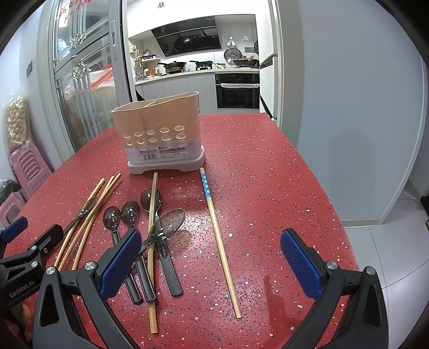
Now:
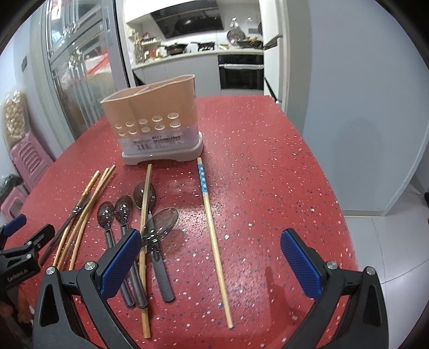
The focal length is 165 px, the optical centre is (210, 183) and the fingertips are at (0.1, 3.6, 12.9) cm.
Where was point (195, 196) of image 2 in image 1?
[199, 201]
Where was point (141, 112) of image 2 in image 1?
[149, 123]
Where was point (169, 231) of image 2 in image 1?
[175, 231]
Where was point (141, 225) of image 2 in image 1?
[149, 226]
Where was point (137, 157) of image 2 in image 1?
[143, 166]
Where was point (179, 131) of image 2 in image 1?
[184, 143]
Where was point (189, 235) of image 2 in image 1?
[195, 234]
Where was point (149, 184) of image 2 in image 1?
[156, 190]
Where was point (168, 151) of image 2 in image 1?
[173, 161]
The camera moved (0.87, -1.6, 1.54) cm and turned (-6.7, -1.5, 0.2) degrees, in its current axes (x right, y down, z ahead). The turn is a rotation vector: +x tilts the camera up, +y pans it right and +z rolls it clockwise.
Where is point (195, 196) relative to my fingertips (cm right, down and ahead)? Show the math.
Same point in image 1: (199, 201)
Lens distortion: small
Without the rotation = (199, 201) rotated by (6.7, 1.5, -0.2) degrees = (203, 182)
Parallax in y = 182 - 196 = -14 px
Pixels from centre = 182 - 183 = -1 px
Depth = (focal length * move down - pixels from centre * move ahead) / parallax = (165 * (-1.6) - (-1) * 1.54) / (-14) = (-264 - (-1.54)) / (-14) = -262.46 / (-14) = 18.7 cm
Right of the camera = (x - centre x) * depth / focal length = (195 - 210) * 18.7 / 165 = -1.7 cm
Down from the camera = (y - centre y) * depth / focal length = (196 - 183) * 18.7 / 165 = 1.5 cm
From the fingertips = (right, down, depth) - fingertips = (-1.7, 1.5, 18.7) - (0.1, 3.6, 12.9) = (-1.8, -2.1, 5.8) cm
Is that point where the fingertips would close? no
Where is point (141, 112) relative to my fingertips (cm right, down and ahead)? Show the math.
Same point in image 1: (149, 123)
Lens distortion: too large to triangulate
Estimated depth ~ 20.2 cm
Right of the camera ~ -9.7 cm
Down from the camera ~ -9.9 cm
From the fingertips = (right, down, depth) - fingertips = (-9.7, -9.9, 20.2) - (0.1, 3.6, 12.9) = (-9.8, -13.5, 7.3) cm
Is that point where the fingertips would close? no
